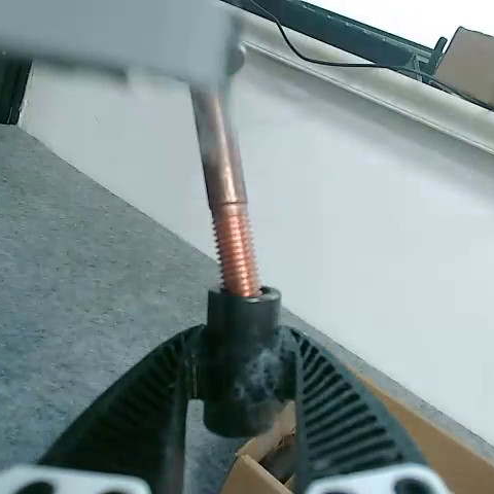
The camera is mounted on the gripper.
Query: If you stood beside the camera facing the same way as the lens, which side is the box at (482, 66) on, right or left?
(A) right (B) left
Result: A
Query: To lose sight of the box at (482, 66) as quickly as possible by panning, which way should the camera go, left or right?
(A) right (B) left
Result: B
